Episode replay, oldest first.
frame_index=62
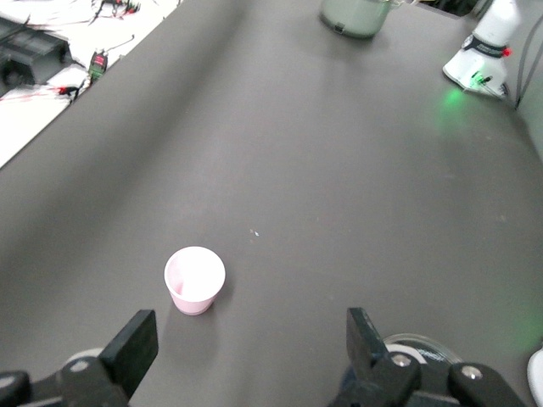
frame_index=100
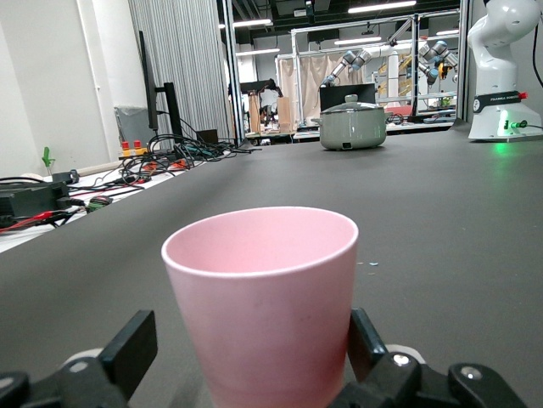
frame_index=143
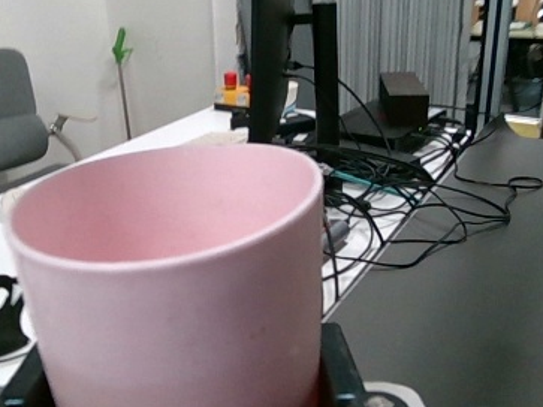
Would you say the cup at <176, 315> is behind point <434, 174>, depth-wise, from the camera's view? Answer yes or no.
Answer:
No.
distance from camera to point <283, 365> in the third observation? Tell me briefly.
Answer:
Roughly 4.5 inches.
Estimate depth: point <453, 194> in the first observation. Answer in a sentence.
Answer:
Its depth is about 30.6 inches.
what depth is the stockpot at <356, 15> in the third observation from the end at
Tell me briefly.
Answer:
Depth: 44.3 inches.
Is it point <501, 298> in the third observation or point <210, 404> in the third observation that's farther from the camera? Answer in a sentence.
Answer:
Point <501, 298> in the third observation is the more distant one.
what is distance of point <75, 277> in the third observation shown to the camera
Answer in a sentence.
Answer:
It's about 3.8 inches away.
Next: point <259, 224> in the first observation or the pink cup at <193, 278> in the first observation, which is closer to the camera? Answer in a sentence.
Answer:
The pink cup at <193, 278> in the first observation is nearer.
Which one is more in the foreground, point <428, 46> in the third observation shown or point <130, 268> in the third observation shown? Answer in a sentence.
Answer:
It's point <130, 268> in the third observation shown.
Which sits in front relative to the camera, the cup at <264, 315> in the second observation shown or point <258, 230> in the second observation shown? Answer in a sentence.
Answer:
The cup at <264, 315> in the second observation shown is the nearer one.
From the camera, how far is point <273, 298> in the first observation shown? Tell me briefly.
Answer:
Around 20.4 inches.
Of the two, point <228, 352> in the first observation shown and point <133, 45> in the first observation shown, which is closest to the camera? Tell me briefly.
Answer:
point <228, 352> in the first observation shown
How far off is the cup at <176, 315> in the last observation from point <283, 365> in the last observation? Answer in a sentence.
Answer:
My estimate is 1.1 inches.
